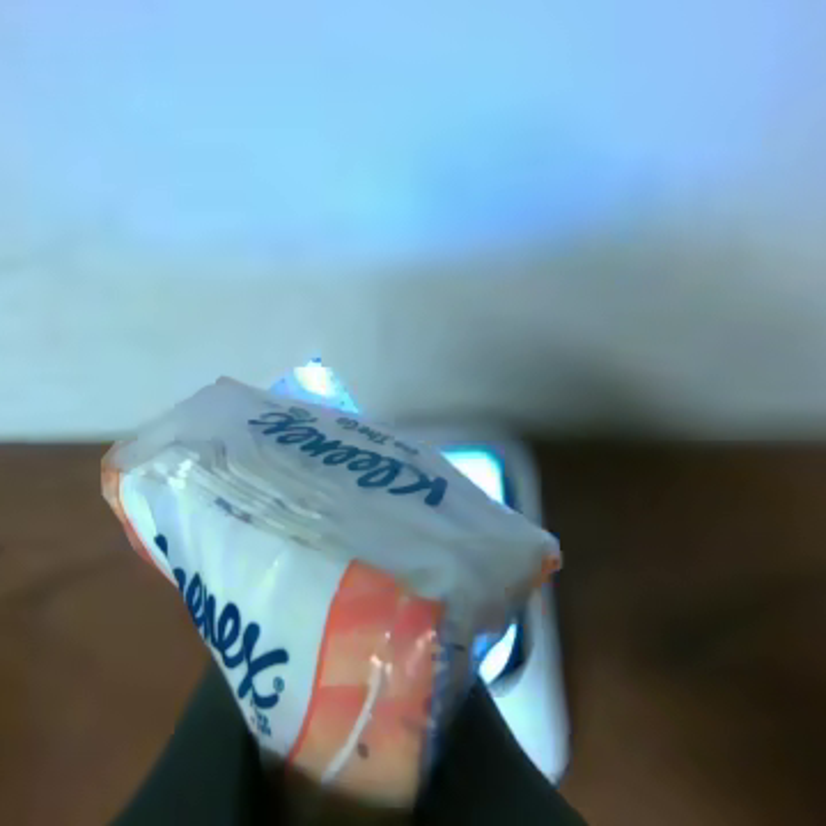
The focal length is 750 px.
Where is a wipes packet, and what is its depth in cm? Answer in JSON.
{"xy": [345, 560], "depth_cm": 7.0}
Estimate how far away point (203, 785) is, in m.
0.059
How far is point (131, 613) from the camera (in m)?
0.372
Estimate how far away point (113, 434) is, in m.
0.436
